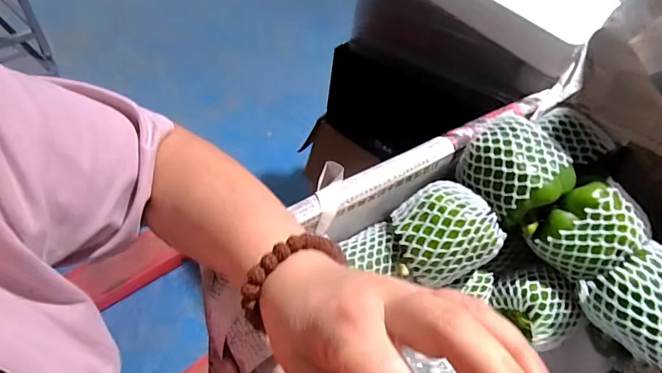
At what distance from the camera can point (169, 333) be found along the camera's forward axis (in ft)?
4.680

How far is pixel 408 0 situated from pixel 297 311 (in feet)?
2.559

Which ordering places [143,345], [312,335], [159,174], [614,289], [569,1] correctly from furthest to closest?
[143,345], [569,1], [614,289], [159,174], [312,335]

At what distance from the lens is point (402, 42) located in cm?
92.0

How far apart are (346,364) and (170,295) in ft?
4.767

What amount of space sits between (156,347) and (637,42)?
4.940 ft

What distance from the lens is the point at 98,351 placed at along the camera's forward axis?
11.40 inches

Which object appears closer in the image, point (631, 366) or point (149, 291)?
point (631, 366)

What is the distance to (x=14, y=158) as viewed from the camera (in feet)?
0.696

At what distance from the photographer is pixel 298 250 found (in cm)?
24.4

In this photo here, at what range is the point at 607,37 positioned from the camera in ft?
1.854

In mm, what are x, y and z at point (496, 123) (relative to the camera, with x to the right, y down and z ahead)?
(193, -73, 484)

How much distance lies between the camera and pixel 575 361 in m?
0.537

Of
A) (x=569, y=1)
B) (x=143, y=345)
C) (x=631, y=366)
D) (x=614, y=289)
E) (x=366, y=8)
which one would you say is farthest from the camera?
(x=143, y=345)

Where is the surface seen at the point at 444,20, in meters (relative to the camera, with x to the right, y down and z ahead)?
(0.216, -0.317, 0.797)

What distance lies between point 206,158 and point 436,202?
9.73 inches

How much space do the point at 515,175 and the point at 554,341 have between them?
187 mm

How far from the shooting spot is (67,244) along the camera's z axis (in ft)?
0.875

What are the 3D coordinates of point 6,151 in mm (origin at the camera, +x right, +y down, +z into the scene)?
(-163, -18, 209)

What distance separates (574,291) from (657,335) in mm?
94

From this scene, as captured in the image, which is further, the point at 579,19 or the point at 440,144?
the point at 579,19

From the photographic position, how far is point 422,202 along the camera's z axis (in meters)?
0.456

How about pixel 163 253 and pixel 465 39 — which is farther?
pixel 163 253
